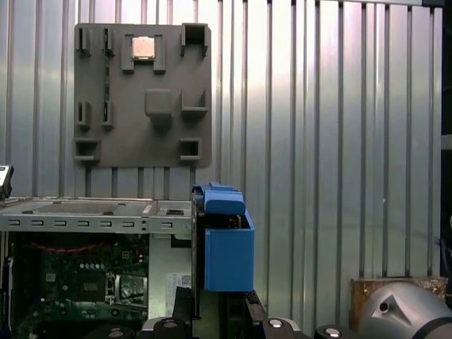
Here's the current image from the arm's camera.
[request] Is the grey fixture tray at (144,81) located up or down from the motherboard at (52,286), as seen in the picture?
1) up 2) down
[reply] 1
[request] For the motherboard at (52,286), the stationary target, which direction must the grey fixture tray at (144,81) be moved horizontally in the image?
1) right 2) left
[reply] 2
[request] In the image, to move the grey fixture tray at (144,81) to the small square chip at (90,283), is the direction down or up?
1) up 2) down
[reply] 2
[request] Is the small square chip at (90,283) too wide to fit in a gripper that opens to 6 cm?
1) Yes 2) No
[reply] 2
